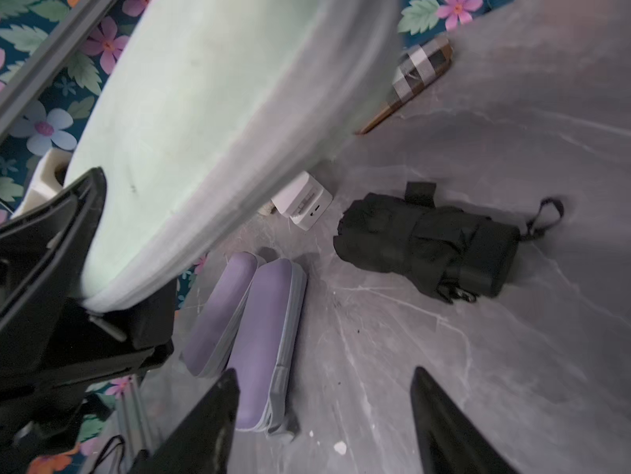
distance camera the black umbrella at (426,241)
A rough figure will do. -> about 219mm
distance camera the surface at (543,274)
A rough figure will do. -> about 196mm
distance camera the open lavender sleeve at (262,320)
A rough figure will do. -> about 312mm
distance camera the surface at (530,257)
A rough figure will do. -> about 205mm
